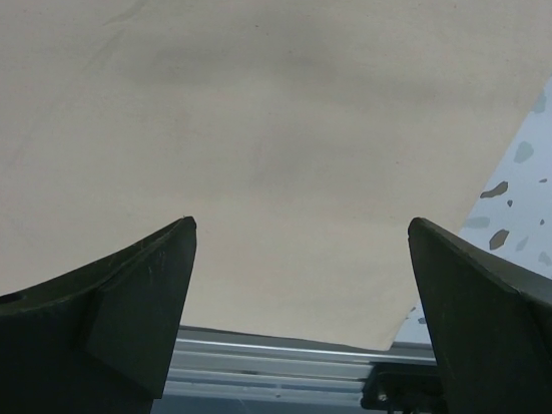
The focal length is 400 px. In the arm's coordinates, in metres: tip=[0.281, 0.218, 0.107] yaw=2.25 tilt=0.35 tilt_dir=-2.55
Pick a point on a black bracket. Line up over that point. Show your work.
Black bracket: pixel (396, 388)
Going straight down, the gripper lands at: (298, 128)
Error right in the image ≈ 0.094 m
Error up in the image ≈ -0.279 m
Image right, in the arm's axes = (cos(yaw), sin(yaw)) = (cos(2.25), sin(2.25)) = (-0.628, 0.778)
Image up, in the arm's axes = (-sin(yaw), cos(yaw)) = (-0.778, -0.628)
Move = error right × image right + error up × image up = 0.094 × (-0.628, 0.778) + (-0.279) × (-0.778, -0.628) = (0.158, 0.248) m
Target = tip + move = (0.281, 0.218) + (0.158, 0.248) = (0.439, 0.466) m
Length of the move = √(0.158² + 0.248²) = 0.294 m
Lined up before moving (within 0.02 m)? 0.294 ≥ 0.02, so no
